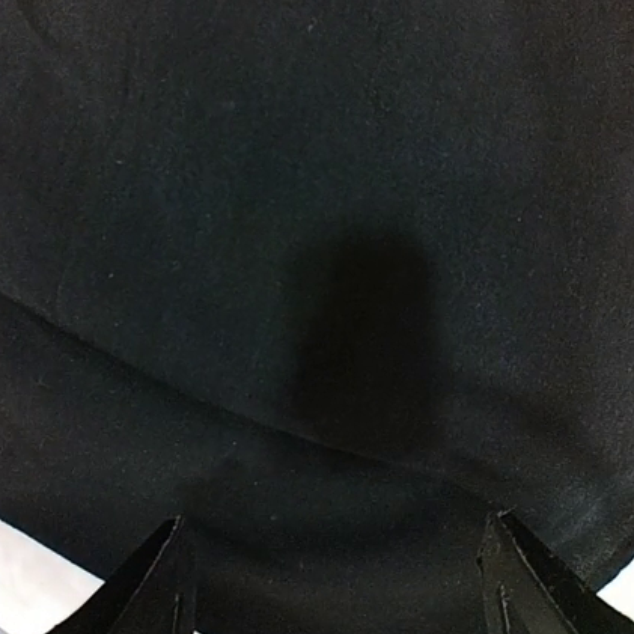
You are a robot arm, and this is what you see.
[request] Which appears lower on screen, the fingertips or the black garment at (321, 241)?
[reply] In the picture, the fingertips appear lower than the black garment at (321, 241).
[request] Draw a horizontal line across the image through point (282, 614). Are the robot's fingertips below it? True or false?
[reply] False.
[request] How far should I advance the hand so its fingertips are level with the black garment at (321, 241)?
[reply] 6.5 cm or so.
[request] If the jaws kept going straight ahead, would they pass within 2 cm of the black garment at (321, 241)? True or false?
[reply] False
